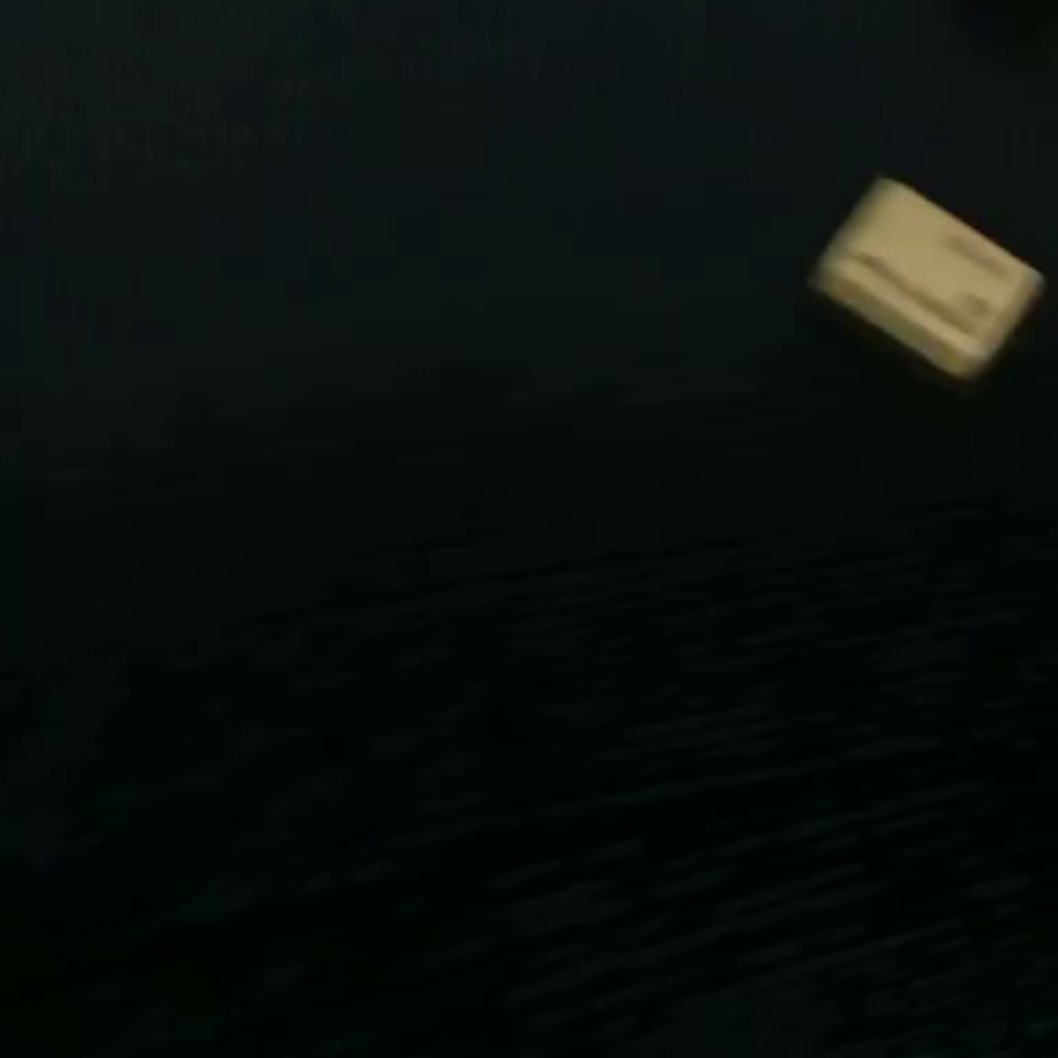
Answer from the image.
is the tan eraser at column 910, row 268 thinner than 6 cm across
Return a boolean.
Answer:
True
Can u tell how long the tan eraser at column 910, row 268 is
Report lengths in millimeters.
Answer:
It comes to about 38 mm.
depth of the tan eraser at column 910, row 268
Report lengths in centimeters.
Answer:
That's 32.7 cm.
